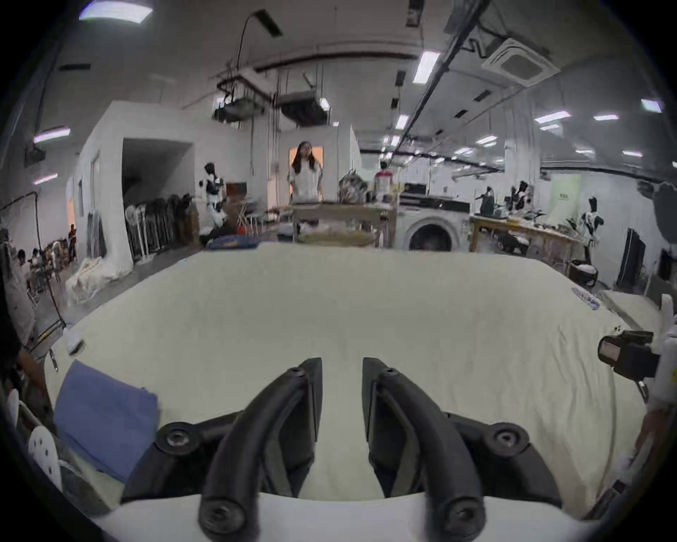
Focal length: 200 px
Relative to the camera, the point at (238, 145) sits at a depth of 4.80 meters.
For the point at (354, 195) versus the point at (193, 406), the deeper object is the point at (354, 195).
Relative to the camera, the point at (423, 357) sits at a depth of 0.32 meters.
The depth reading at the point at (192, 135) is 3.16 meters.
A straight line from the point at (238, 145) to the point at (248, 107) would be 1.31 meters long.
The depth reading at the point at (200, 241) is 3.17 meters.
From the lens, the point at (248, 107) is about 3.81 meters away.
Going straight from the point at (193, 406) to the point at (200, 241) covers 3.88 meters.
